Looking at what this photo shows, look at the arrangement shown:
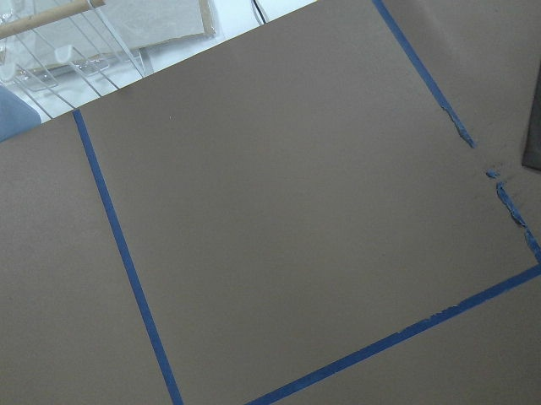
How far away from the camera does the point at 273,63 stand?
19.14 inches

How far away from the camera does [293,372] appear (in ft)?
1.314

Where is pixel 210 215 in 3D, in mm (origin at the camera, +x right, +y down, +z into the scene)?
(-69, 12, 447)

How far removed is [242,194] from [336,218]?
0.110m

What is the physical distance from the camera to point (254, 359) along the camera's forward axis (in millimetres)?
407

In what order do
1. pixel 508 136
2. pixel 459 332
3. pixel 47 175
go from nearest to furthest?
pixel 459 332, pixel 508 136, pixel 47 175

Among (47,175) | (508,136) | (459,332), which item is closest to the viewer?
(459,332)

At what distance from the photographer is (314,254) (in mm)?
427

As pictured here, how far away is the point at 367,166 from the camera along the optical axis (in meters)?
0.445

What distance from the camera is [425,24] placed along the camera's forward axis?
0.482 m

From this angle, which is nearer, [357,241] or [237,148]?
[357,241]

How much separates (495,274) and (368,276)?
0.425 ft

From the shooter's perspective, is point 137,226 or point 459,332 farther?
point 137,226

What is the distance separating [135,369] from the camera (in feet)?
1.357

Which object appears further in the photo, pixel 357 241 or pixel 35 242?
pixel 35 242

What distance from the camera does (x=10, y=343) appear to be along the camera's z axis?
0.430 m

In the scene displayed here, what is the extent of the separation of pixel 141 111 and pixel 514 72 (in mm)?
447

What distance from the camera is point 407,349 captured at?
39.7 centimetres

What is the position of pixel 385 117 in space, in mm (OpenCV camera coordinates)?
(133, -102, 458)

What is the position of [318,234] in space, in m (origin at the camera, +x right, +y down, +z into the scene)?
(0.052, 0.033, 0.432)

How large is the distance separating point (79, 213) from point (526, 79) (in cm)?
54.3

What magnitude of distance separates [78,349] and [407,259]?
0.366 metres

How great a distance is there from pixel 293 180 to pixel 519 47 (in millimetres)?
315
